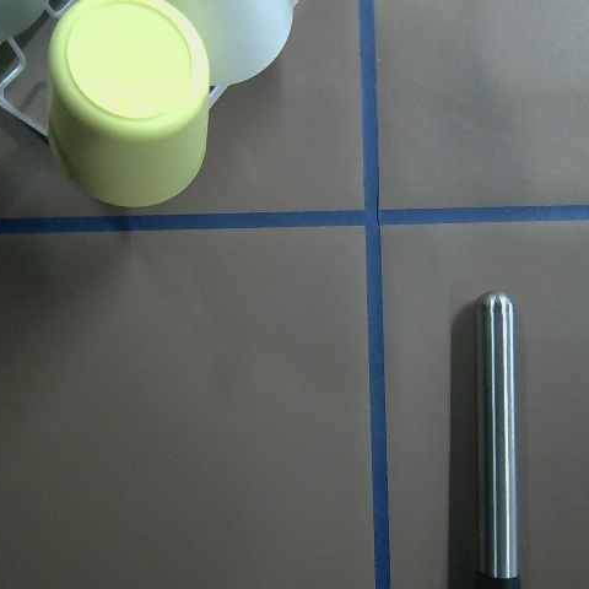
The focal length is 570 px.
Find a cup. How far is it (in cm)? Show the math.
Location: (128, 61)
Edges: (49, 103), (207, 103)
Apparent span = 207 - 49 = 158 px
Physical span: about 5.8 cm
Distance = focal length * physical span / apparent span = 570 * 5.8 / 158 = 20.9 cm
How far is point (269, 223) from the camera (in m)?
0.363
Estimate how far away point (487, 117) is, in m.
0.367
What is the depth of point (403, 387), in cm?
36.3
